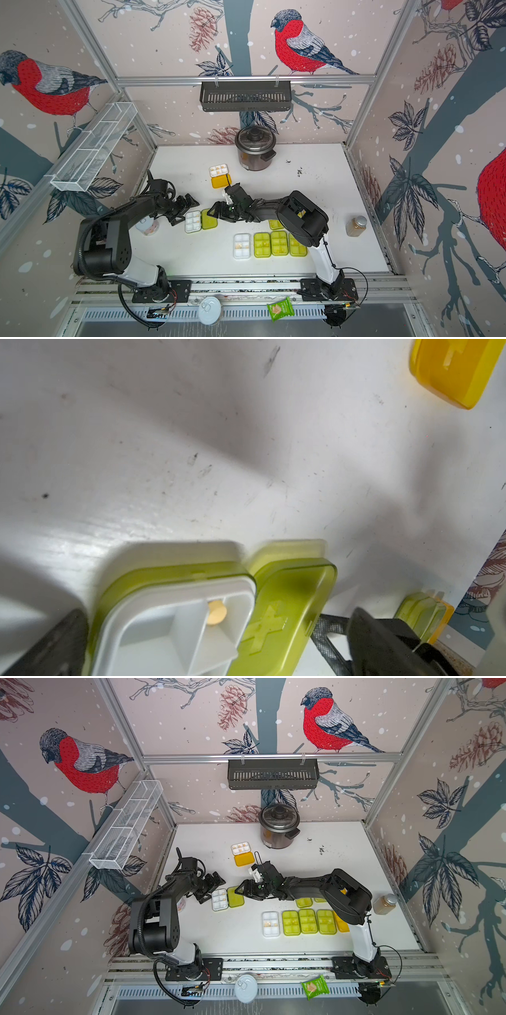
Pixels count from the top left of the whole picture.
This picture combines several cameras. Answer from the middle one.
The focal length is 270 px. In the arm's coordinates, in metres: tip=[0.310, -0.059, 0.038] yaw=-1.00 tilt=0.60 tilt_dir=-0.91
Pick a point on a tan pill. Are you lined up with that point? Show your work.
Tan pill: at (217, 612)
Spot straight below the gripper: (201, 600)
Offset right in the image ≈ 0.010 m
Offset up in the image ≈ -0.017 m
Image right, in the arm's axes = (cos(yaw), sin(yaw)) = (cos(-1.00), sin(-1.00)) = (0.540, -0.841)
Image up, in the arm's axes = (-sin(yaw), cos(yaw)) = (0.841, 0.540)
Move = offset right · image right + offset up · image up = 0.010 · (0.540, -0.841) + (-0.017) · (0.841, 0.540) = (-0.009, -0.018) m
New position = tip + move = (0.310, -0.059) + (-0.009, -0.018) = (0.301, -0.077) m
Distance to move = √((-0.009)² + (-0.018)²) = 0.02012 m
Lined up (within 0.02 m)? 0.02012 ≥ 0.02, so no
